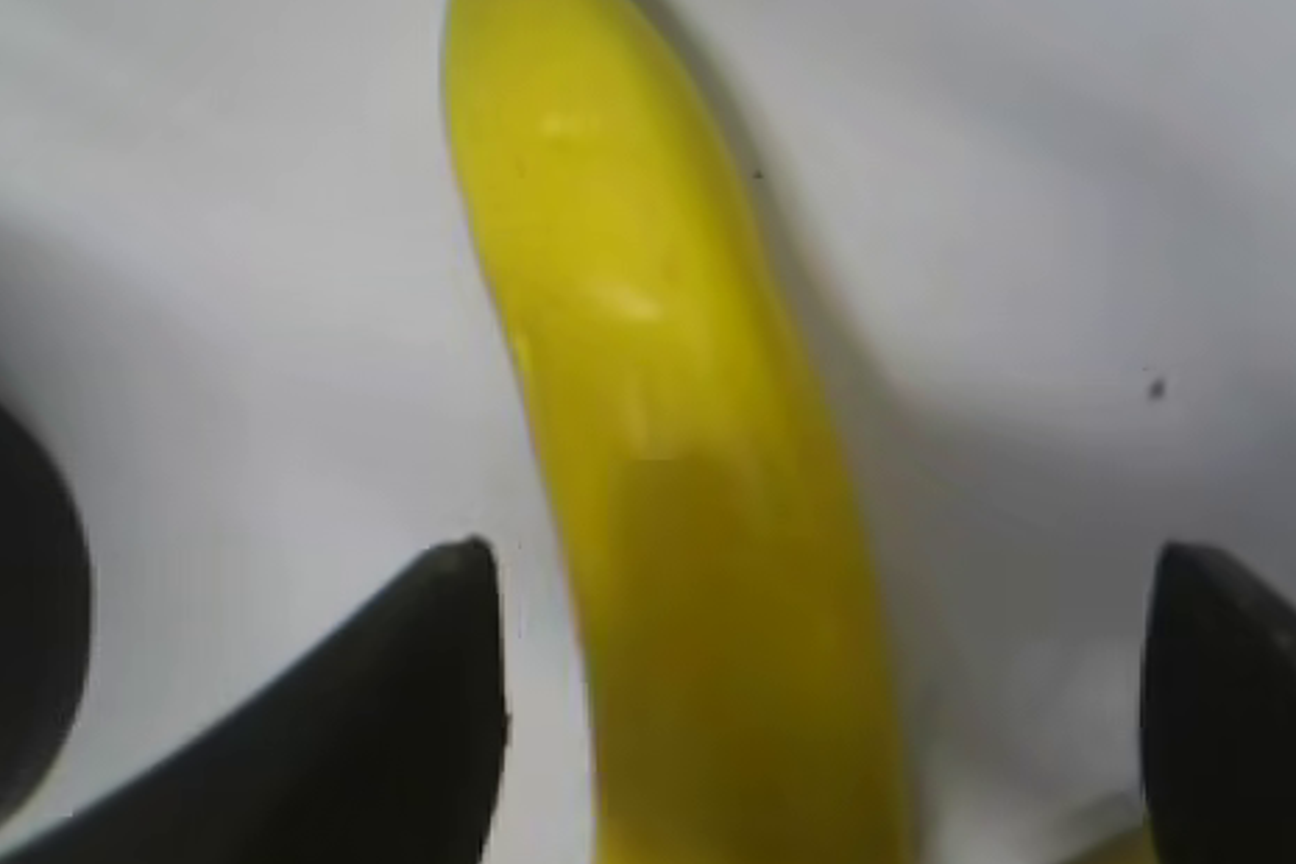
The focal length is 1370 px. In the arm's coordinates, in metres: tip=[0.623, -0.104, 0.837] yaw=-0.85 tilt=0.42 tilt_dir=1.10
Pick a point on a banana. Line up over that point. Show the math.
Banana: pixel (751, 792)
Going straight down, the gripper lands at: (862, 591)
Offset right in the image: about -0.011 m
Offset up in the image: about -0.021 m
Image right, in the arm's axes = (cos(yaw), sin(yaw)) = (cos(-0.85), sin(-0.85)) = (0.660, -0.751)
Image up, in the arm's axes = (-sin(yaw), cos(yaw)) = (0.751, 0.660)
Move = offset right * image right + offset up * image up = -0.011 * (0.660, -0.751) + (-0.021) * (0.751, 0.660) = (-0.023, -0.006) m
New position = tip + move = (0.623, -0.104) + (-0.023, -0.006) = (0.600, -0.110) m
Length of the move = sqrt((-0.023)^2 + (-0.006)^2) = 0.024 m
Lined up to begin with (within 0.02 m)? 0.024 >= 0.02, so no
